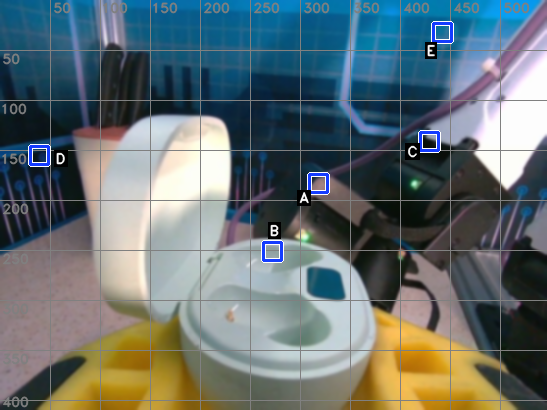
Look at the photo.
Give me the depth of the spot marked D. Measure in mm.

about 607 mm

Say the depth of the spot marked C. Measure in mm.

about 255 mm

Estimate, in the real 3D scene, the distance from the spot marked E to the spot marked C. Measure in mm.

about 428 mm

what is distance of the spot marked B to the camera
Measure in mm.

about 95 mm

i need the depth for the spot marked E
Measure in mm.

about 563 mm

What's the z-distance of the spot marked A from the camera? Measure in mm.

about 207 mm

